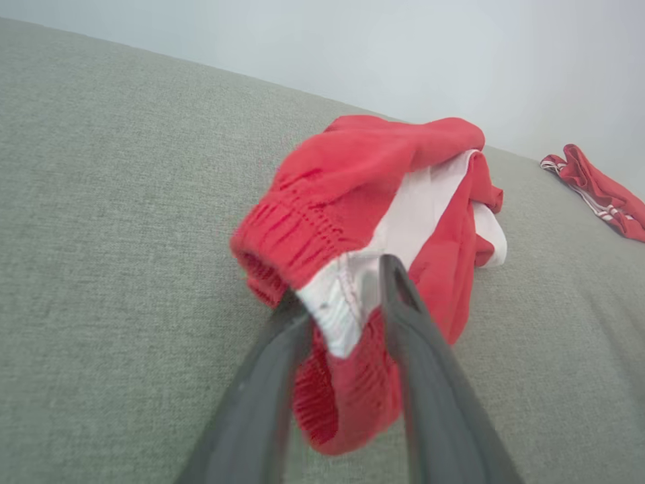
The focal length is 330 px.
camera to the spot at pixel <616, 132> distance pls 72.0cm
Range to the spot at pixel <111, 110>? 22.7cm
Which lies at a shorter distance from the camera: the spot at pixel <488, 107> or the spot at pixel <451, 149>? The spot at pixel <451, 149>
